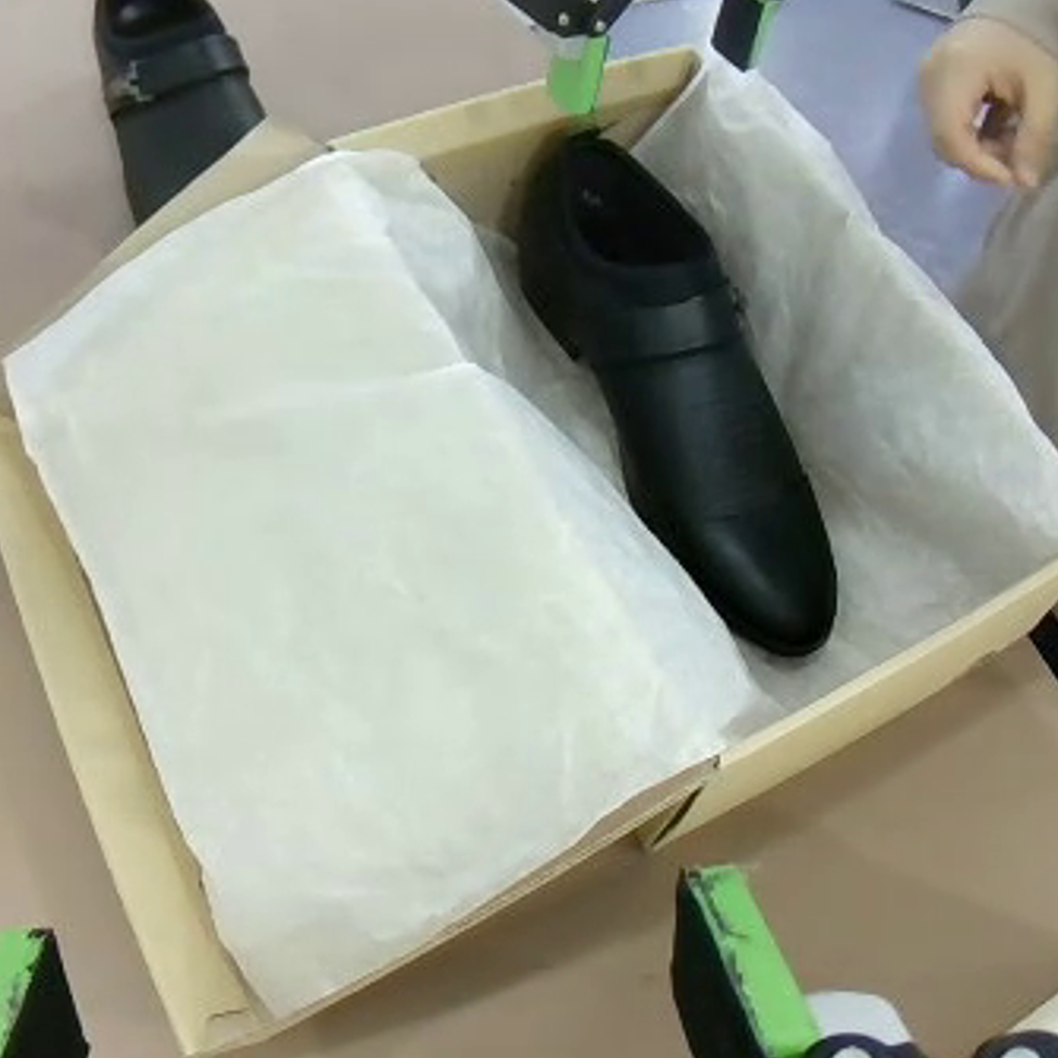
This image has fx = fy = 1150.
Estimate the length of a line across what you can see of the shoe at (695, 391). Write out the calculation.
True size ≈ 6.5 cm
Opposite edges: (619, 431), (754, 362)
Apparent size = √((754 − 619)² + (431 − 362)²) = 152 px
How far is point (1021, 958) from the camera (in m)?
0.383
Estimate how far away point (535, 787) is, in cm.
33.6
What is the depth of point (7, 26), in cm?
77.7
